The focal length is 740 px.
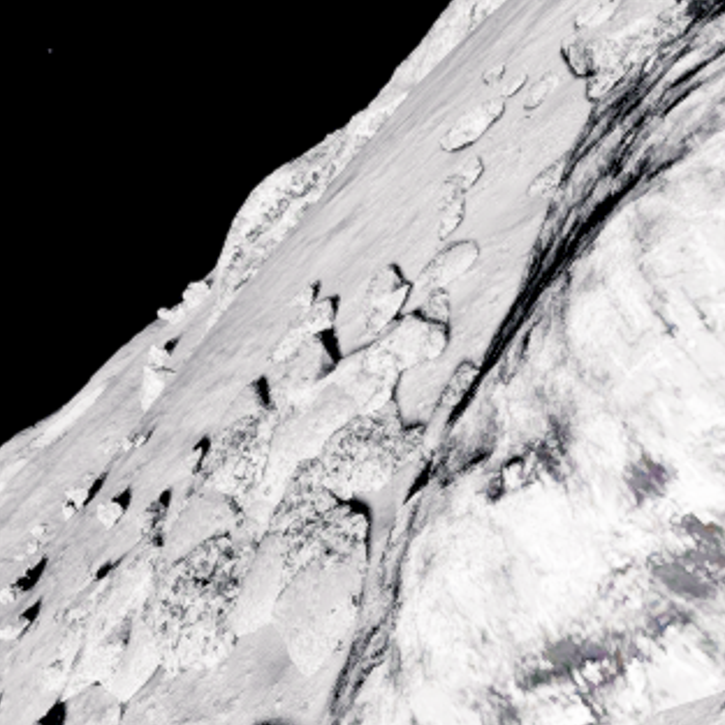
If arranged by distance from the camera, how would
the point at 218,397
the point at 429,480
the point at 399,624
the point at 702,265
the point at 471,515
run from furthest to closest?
the point at 218,397
the point at 429,480
the point at 399,624
the point at 471,515
the point at 702,265

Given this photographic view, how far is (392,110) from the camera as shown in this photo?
2057cm

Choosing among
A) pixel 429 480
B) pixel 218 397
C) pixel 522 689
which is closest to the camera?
pixel 522 689

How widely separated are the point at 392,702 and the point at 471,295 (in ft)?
16.2

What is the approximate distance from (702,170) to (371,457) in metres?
4.92

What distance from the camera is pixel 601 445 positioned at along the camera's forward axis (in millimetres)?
4881

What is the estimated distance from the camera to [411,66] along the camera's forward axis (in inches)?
848

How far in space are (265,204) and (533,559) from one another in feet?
66.9

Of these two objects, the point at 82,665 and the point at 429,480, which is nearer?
the point at 429,480

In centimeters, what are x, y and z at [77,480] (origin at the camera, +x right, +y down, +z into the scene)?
(-2647, 1040, 7565)

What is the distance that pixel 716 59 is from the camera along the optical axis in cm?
543

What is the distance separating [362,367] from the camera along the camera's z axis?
9.61 meters

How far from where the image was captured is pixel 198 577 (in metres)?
9.38

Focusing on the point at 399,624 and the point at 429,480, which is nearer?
the point at 399,624

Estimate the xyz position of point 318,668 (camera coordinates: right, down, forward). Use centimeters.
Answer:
(-35, 269, 726)

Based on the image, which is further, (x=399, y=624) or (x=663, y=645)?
(x=399, y=624)

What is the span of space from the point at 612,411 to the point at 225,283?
63.8 feet

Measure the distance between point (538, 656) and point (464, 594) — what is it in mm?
629

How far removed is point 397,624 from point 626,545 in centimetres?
197

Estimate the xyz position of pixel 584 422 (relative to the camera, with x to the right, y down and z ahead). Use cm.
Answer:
(151, 38, 497)

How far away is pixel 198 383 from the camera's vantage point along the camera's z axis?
1606 centimetres

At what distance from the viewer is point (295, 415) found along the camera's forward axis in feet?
32.4

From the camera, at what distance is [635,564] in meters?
4.83
